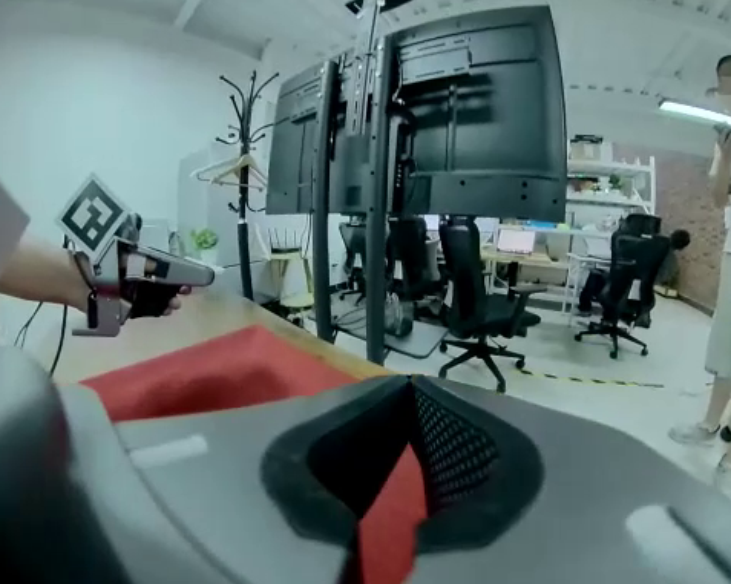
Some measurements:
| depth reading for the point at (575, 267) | 1.69 m |
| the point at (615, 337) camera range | 1.18 m |
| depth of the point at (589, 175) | 1.75 m |
